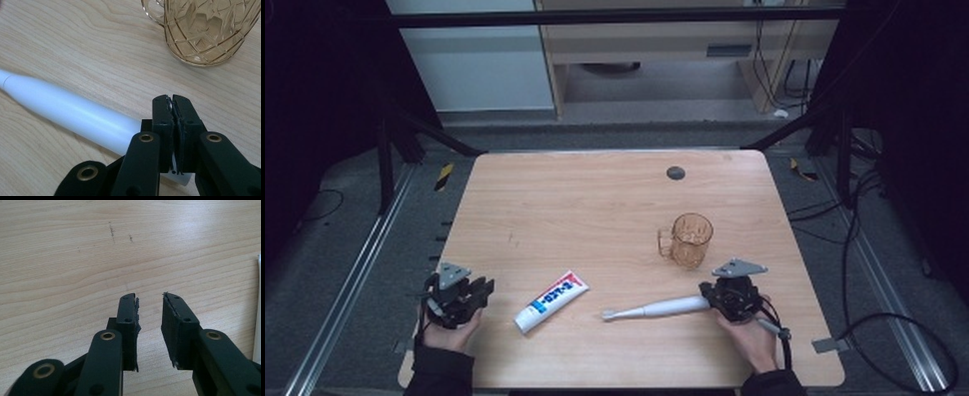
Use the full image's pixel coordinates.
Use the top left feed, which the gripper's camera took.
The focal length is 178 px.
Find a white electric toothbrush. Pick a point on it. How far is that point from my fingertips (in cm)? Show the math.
Where the fingertips would meet: pixel (168, 108), depth ≈ 11.2 cm
White electric toothbrush: pixel (63, 108), depth ≈ 12.5 cm
Forward = object depth - fingertip depth = 12.5 - 11.2 = 1.3 cm
Right of the fingertips ≈ -7.3 cm
Down from the fingertips ≈ 0.1 cm
Total distance = √(forward² + right² + down²) = √(1.3² + (-7.3)² + 0.1²) = 7.4 cm
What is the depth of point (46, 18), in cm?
19.1
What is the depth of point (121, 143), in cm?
9.3
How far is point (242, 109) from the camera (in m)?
0.14
